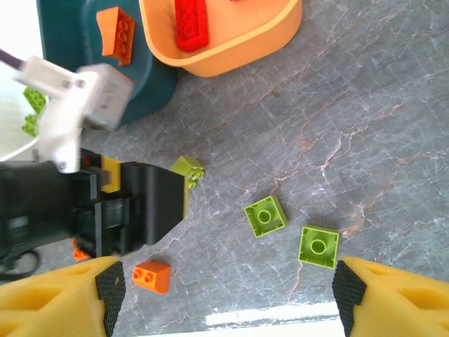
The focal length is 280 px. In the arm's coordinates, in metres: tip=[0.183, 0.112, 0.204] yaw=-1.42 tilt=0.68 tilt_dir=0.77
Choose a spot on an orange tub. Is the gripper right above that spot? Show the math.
Orange tub: at (256, 36)
Spot straight below the gripper: (312, 216)
Gap right in the picture ≈ -0.033 m
Gap up in the picture ≈ 0.160 m
Picture right, in the arm's axes = (cos(yaw), sin(yaw)) = (cos(-1.42), sin(-1.42)) = (0.150, -0.989)
Picture up, in the arm's axes = (-sin(yaw), cos(yaw)) = (0.989, 0.150)
Move = gap right * picture right + gap up * picture up = -0.033 * (0.150, -0.989) + 0.160 * (0.989, 0.150) = (0.153, 0.057) m
Goal = tip + move = (0.183, 0.112) + (0.153, 0.057) = (0.336, 0.169) m
Length of the move = sqrt(0.153^2 + 0.057^2) = 0.163 m
Lined up (within 0.02 m)? 0.163 >= 0.02, so no
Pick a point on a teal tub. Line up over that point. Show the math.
Teal tub: at (71, 36)
Spot straight below the gripper: (312, 216)
Gap right in the picture ≈ -0.324 m
Gap up in the picture ≈ 0.246 m
Picture right, in the arm's axes = (cos(yaw), sin(yaw)) = (cos(-1.42), sin(-1.42)) = (0.150, -0.989)
Picture up, in the arm's axes = (-sin(yaw), cos(yaw)) = (0.989, 0.150)
Move = gap right * picture right + gap up * picture up = -0.324 * (0.150, -0.989) + 0.246 * (0.989, 0.150) = (0.195, 0.357) m
Goal = tip + move = (0.183, 0.112) + (0.195, 0.357) = (0.378, 0.469) m
Length of the move = sqrt(0.195^2 + 0.357^2) = 0.407 m
Lined up to begin with (within 0.02 m)? 0.407 >= 0.02, so no
